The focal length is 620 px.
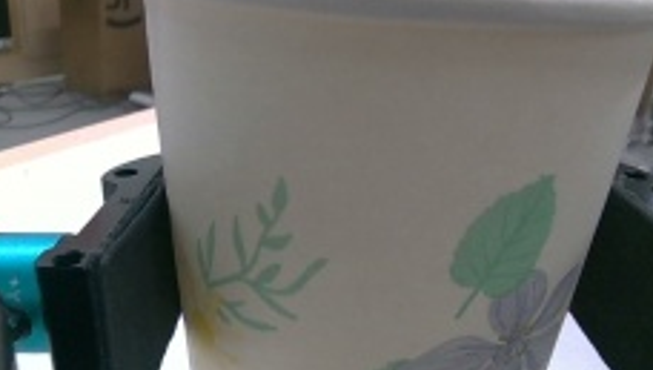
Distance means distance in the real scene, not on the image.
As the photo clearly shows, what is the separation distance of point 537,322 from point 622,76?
0.105ft

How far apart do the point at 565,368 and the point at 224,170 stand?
0.265 meters

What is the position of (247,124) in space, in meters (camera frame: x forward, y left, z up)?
(0.066, 0.008, 0.006)

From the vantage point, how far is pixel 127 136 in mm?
494

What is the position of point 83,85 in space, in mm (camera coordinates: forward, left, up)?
(2578, 1009, 418)

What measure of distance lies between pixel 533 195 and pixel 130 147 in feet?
1.451

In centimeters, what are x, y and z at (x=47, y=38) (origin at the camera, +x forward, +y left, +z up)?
(274.3, 124.1, 64.9)

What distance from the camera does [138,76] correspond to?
261.9cm

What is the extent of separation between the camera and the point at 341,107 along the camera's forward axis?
0.061 m

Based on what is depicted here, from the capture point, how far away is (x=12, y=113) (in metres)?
2.347

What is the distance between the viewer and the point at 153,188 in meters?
0.089

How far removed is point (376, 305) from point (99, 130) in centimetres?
50.6

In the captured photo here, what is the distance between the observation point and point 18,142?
6.847 feet

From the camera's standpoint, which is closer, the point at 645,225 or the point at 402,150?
the point at 402,150

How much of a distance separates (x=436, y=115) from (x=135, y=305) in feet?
0.150

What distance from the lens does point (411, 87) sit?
0.059m

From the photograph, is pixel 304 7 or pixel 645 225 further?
pixel 645 225

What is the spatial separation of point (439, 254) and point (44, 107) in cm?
262.9

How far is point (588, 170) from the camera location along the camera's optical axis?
7.1 centimetres

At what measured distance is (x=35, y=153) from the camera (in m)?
0.457
